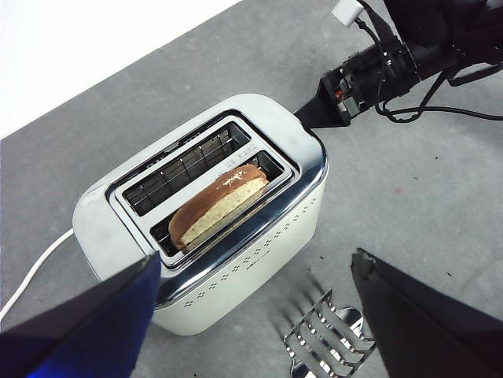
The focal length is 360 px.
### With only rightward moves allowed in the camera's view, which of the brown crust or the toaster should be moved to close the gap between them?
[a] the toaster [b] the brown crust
a

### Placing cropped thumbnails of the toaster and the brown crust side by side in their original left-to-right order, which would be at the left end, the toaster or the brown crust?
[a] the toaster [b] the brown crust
a

